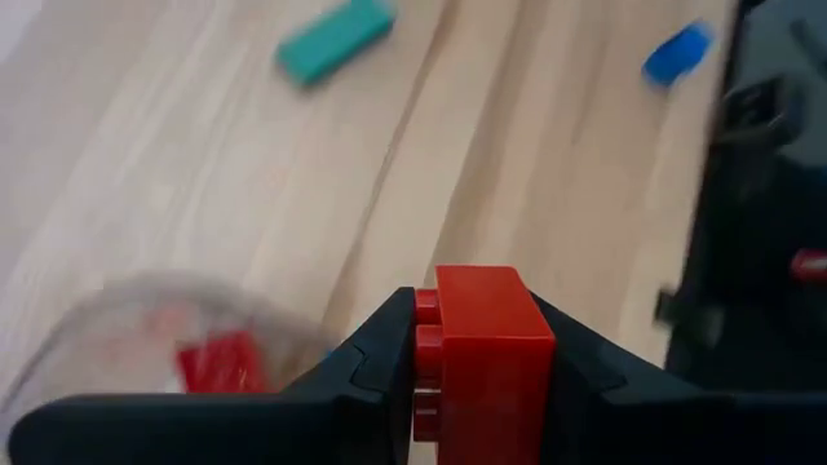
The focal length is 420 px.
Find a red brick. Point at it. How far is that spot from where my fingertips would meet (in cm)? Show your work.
Where the fingertips would meet: pixel (455, 309), depth ≈ 11.0 cm
Red brick: pixel (486, 349), depth ≈ 7.1 cm
Forward = object depth - fingertip depth = 7.1 - 11.0 = -3.9 cm
Right of the fingertips ≈ 0.2 cm
Down from the fingertips ≈ 0.0 cm
Distance = sqrt(forward^2 + right^2 + down^2) = sqrt((-3.9)^2 + 0.2^2 + 0.0^2) = 3.9 cm
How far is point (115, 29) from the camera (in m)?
0.216
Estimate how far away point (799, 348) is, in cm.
33.3
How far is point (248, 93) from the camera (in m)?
0.232
